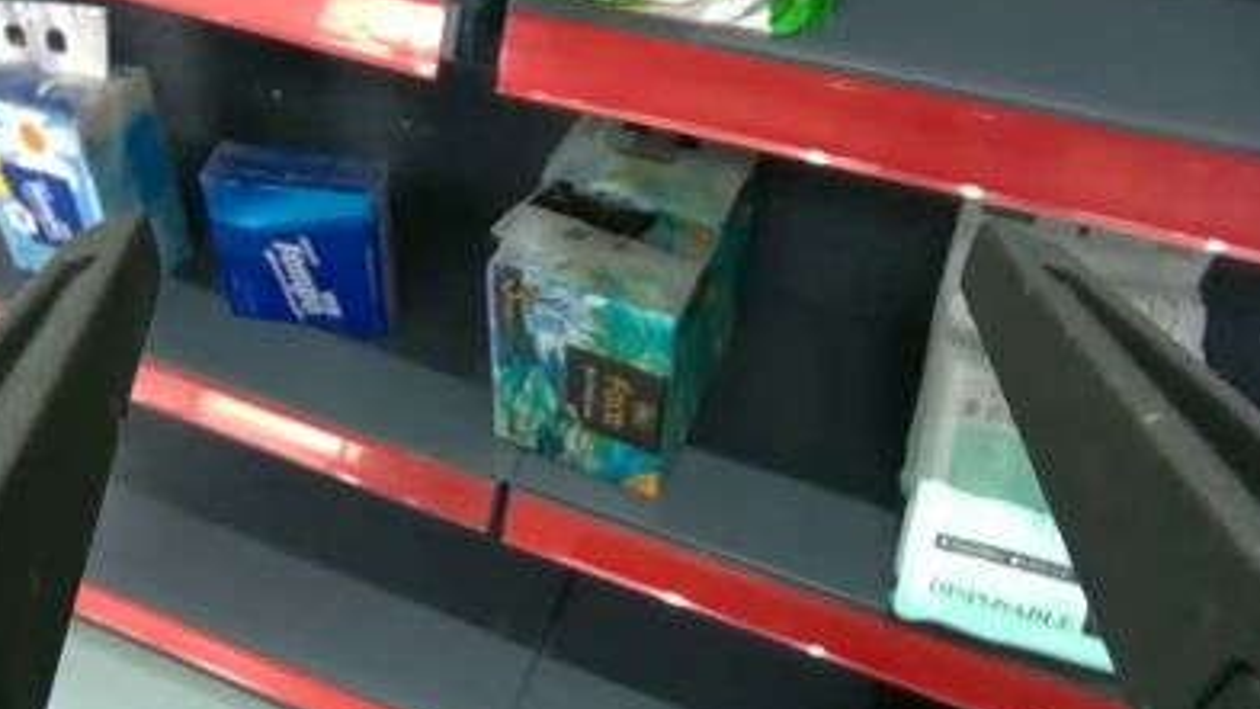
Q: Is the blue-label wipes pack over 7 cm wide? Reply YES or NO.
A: YES
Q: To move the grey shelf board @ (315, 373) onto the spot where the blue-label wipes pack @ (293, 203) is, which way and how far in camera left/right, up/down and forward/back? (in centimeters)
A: Left by 0.8 cm, up by 13.2 cm, back by 5.3 cm
